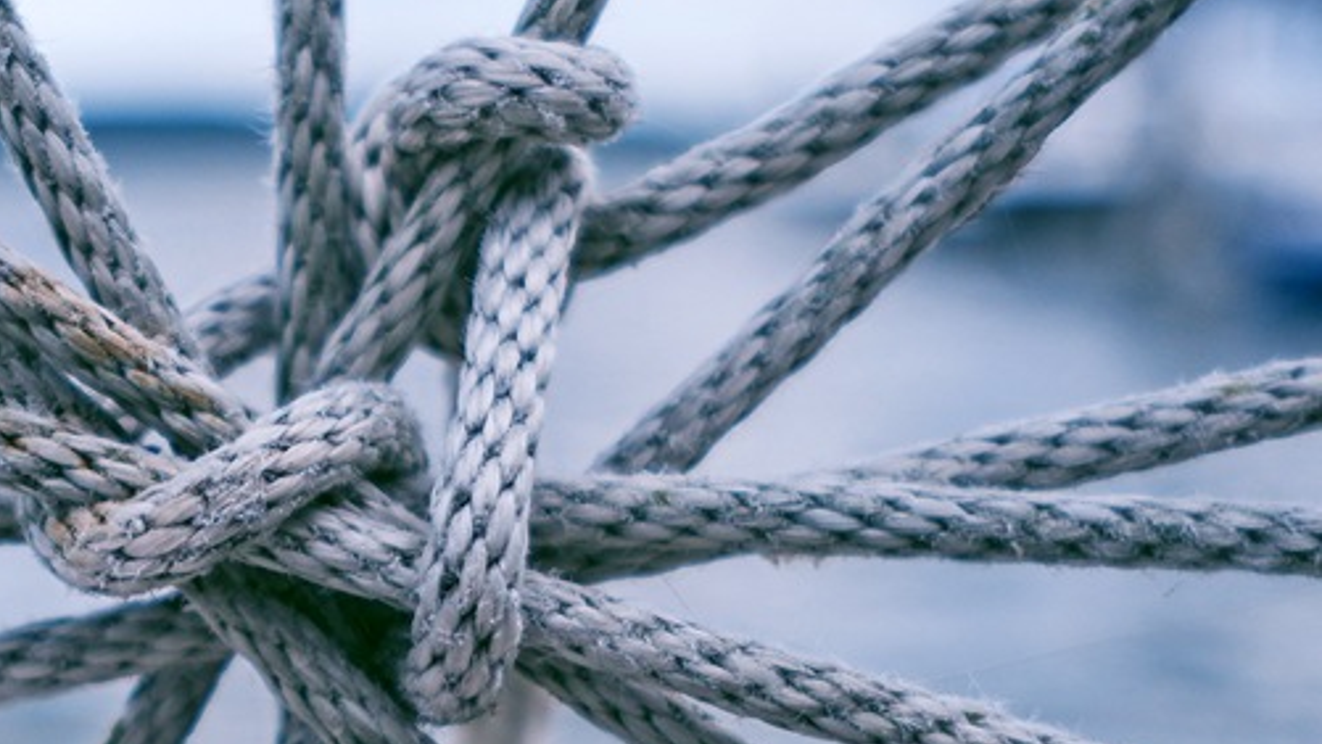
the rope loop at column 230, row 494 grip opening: 0.4 inches
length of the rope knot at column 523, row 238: 3.2 inches
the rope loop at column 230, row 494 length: 1.7 inches
